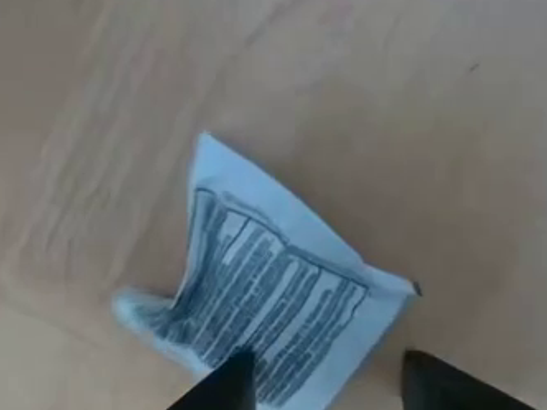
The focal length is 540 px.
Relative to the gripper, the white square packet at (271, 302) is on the left.
